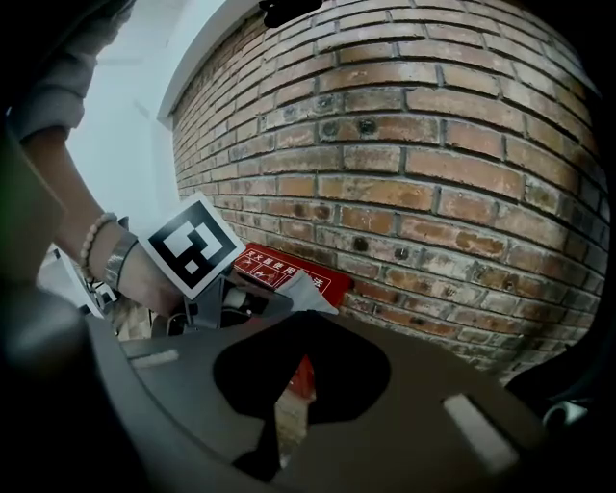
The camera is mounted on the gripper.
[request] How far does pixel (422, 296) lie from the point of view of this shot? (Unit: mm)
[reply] approximately 266 mm
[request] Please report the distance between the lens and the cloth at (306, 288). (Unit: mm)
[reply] approximately 221 mm
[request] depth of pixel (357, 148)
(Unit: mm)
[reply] approximately 246 mm
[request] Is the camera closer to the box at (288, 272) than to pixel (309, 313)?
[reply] no
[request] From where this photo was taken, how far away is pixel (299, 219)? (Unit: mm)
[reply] approximately 382 mm
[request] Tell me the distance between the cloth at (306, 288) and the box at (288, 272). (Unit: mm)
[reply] approximately 132 mm
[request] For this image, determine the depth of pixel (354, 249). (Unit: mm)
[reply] approximately 325 mm
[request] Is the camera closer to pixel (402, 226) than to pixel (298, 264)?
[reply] yes
